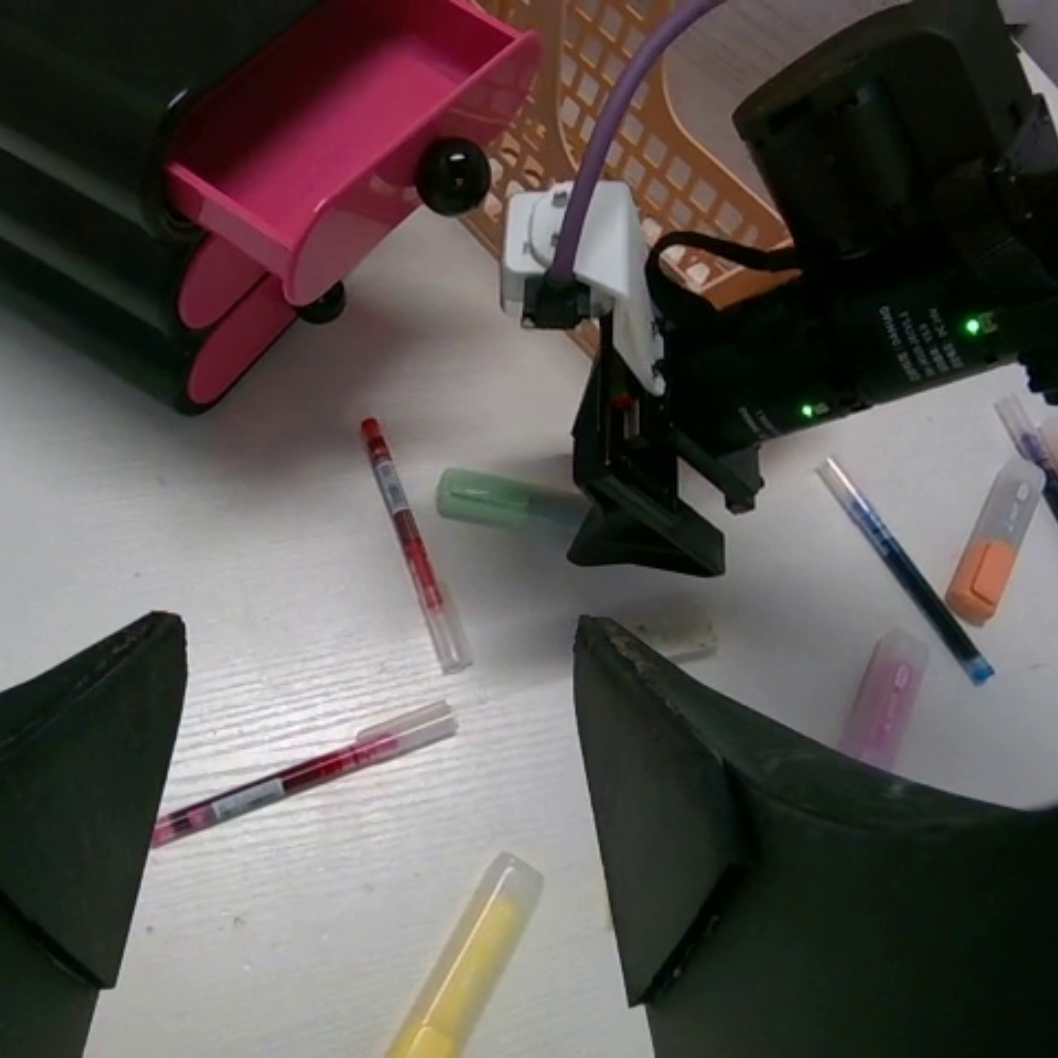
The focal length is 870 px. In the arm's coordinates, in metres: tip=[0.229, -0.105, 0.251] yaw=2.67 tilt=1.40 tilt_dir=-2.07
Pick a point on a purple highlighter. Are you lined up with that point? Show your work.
Purple highlighter: pixel (891, 684)
Spot straight below the gripper: (301, 862)
Gap right in the picture ≈ 0.283 m
Gap up in the picture ≈ 0.087 m
Picture right, in the arm's axes = (cos(yaw), sin(yaw)) = (cos(2.67), sin(2.67)) = (-0.891, 0.454)
Picture up, in the arm's axes = (-sin(yaw), cos(yaw)) = (-0.454, -0.891)
Move = gap right × picture right + gap up × picture up = 0.283 × (-0.891, 0.454) + 0.087 × (-0.454, -0.891) = (-0.292, 0.051) m
New position = tip + move = (0.229, -0.105) + (-0.292, 0.051) = (-0.063, -0.054) m
Distance to move = √((-0.292)² + 0.051²) = 0.296 m
Lined up (within 0.02 m)? 0.296 ≥ 0.02, so no
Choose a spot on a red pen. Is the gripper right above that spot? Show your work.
Red pen: pixel (446, 629)
Spot straight below the gripper: (301, 862)
Gap right in the picture ≈ 0.062 m
Gap up in the picture ≈ 0.107 m
Picture right, in the arm's axes = (cos(yaw), sin(yaw)) = (cos(2.67), sin(2.67)) = (-0.891, 0.454)
Picture up, in the arm's axes = (-sin(yaw), cos(yaw)) = (-0.454, -0.891)
Move = gap right × picture right + gap up × picture up = 0.062 × (-0.891, 0.454) + 0.107 × (-0.454, -0.891) = (-0.104, -0.067) m
New position = tip + move = (0.229, -0.105) + (-0.104, -0.067) = (0.125, -0.172) m
Distance to move = √((-0.104)² + (-0.067)²) = 0.124 m
Lined up (within 0.02 m)? 0.124 ≥ 0.02, so no
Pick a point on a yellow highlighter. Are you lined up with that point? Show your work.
Yellow highlighter: pixel (470, 968)
Spot straight below the gripper: (301, 862)
Gap right in the picture ≈ 0.070 m
Gap up in the picture ≈ -0.040 m
Picture right, in the arm's axes = (cos(yaw), sin(yaw)) = (cos(2.67), sin(2.67)) = (-0.891, 0.454)
Picture up, in the arm's axes = (-sin(yaw), cos(yaw)) = (-0.454, -0.891)
Move = gap right × picture right + gap up × picture up = 0.070 × (-0.891, 0.454) + (-0.040) × (-0.454, -0.891) = (-0.044, 0.067) m
New position = tip + move = (0.229, -0.105) + (-0.044, 0.067) = (0.185, -0.038) m
Distance to move = √((-0.044)² + 0.067²) = 0.080 m
Lined up (within 0.02 m)? 0.080 ≥ 0.02, so no
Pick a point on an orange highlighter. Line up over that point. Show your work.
Orange highlighter: pixel (984, 571)
Spot straight below the gripper: (301, 862)
Gap right in the picture ≈ 0.354 m
Gap up in the picture ≈ 0.151 m
Picture right, in the arm's axes = (cos(yaw), sin(yaw)) = (cos(2.67), sin(2.67)) = (-0.891, 0.454)
Picture up, in the arm's axes = (-sin(yaw), cos(yaw)) = (-0.454, -0.891)
Move = gap right × picture right + gap up × picture up = 0.354 × (-0.891, 0.454) + 0.151 × (-0.454, -0.891) = (-0.384, 0.026) m
New position = tip + move = (0.229, -0.105) + (-0.384, 0.026) = (-0.155, -0.079) m
Distance to move = √((-0.384)² + 0.026²) = 0.385 m
Lined up before the move (within 0.02 m)? 0.385 ≥ 0.02, so no
